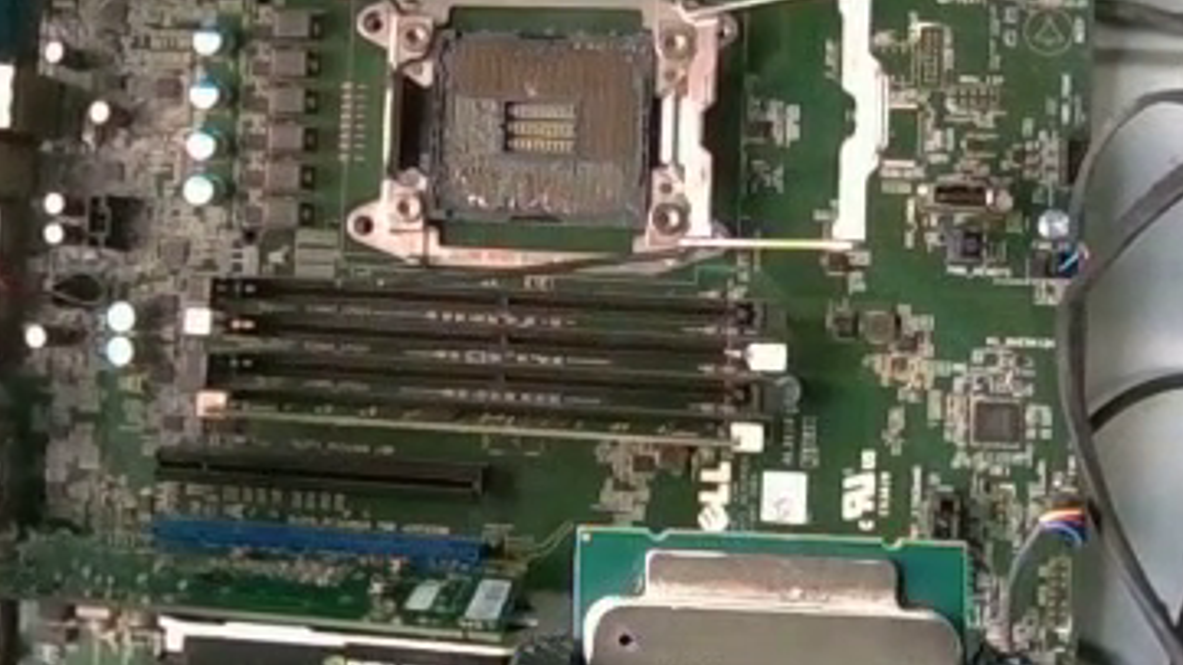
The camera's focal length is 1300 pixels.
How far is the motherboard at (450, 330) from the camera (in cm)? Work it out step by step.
Real size ≈ 27.7 cm
Edges: (23, 326), (1049, 336)
Apparent size = sqrt((1049 - 23)^2 + (336 - 326)^2) = 1026 px
Distance = focal length * real size / apparent size = 1300 * 27.7 / 1026 = 35.1 cm
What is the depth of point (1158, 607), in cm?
31.3
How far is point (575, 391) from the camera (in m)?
0.346
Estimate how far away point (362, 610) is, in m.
0.290
